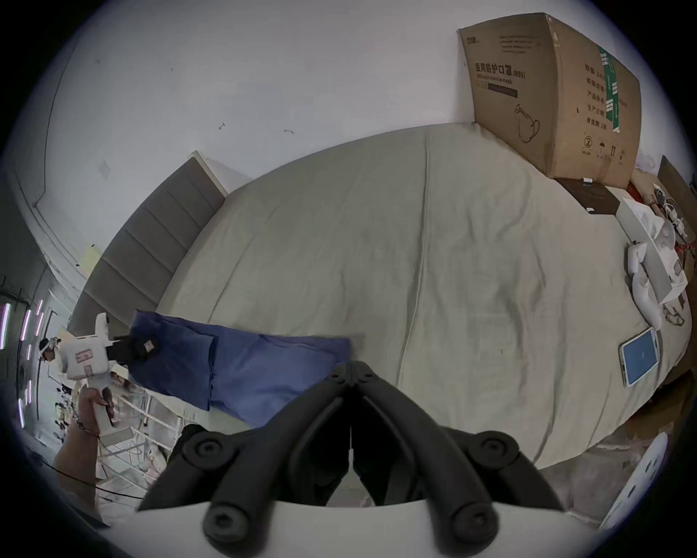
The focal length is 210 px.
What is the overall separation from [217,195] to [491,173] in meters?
1.373

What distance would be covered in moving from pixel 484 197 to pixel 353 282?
1.144ft

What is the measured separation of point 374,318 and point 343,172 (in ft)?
1.814

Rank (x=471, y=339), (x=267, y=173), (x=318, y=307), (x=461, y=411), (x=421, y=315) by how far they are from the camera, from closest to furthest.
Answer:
(x=461, y=411) < (x=471, y=339) < (x=421, y=315) < (x=318, y=307) < (x=267, y=173)

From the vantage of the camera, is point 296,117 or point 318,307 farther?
point 296,117

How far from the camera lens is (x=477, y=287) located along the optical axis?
0.272 meters

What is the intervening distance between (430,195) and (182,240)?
109.7cm

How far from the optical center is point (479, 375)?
0.676ft

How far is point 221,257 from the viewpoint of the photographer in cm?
60.5

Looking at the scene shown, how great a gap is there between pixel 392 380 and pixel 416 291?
138 mm

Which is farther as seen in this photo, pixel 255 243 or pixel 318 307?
pixel 255 243

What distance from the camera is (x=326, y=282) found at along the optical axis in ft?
1.238

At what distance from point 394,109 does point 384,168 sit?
486mm

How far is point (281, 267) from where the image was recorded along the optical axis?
449 mm

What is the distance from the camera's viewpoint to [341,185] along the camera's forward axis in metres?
0.585

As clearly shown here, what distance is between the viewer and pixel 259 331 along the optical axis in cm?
36.4

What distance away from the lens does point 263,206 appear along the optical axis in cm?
71.5

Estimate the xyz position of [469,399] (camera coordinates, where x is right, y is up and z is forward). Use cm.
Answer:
(14.7, -14.5, 19.5)

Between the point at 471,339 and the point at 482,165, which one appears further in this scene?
the point at 482,165

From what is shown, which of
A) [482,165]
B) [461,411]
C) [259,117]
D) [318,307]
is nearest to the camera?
[461,411]

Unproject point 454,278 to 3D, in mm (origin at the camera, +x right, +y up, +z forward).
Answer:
(166, 1, 295)

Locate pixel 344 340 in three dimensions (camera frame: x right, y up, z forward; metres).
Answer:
(-0.006, -0.090, 0.296)

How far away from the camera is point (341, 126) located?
2.708ft
